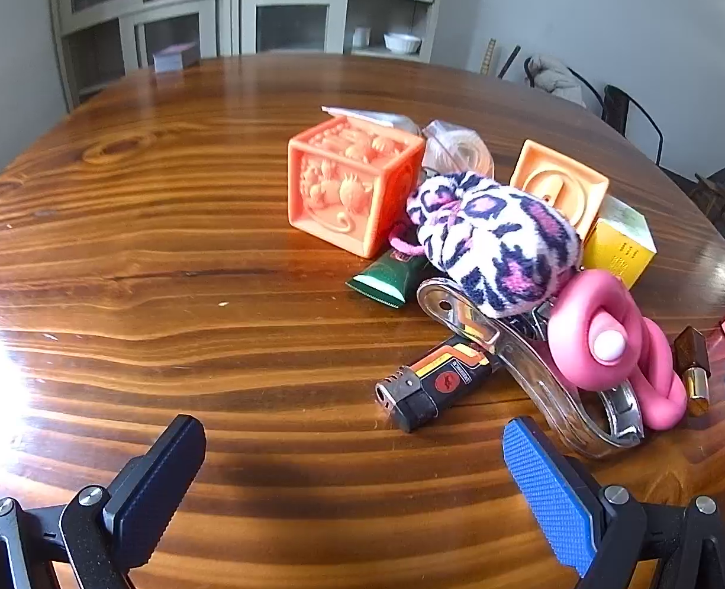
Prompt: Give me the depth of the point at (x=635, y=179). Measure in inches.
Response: about 15.6in

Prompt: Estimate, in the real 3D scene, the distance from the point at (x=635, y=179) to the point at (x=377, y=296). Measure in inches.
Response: about 18.5in

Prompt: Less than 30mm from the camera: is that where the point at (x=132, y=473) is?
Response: no

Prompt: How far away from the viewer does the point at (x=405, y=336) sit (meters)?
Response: about 0.170m

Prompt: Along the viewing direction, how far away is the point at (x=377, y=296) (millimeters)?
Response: about 179mm

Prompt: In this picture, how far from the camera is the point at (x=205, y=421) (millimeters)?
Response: about 130mm

